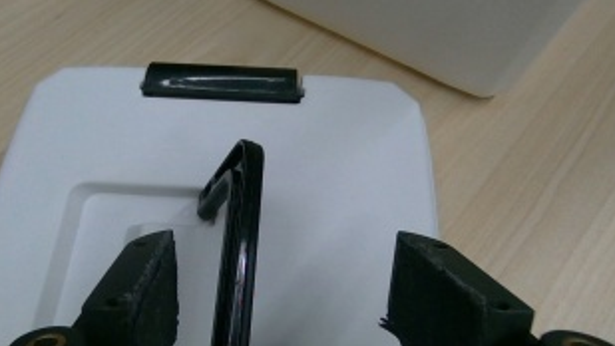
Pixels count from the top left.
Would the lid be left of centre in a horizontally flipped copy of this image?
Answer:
No.
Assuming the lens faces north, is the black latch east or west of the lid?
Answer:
East.
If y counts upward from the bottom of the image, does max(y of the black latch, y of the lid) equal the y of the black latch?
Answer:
Yes.
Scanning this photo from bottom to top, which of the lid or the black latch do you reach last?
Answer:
The black latch.
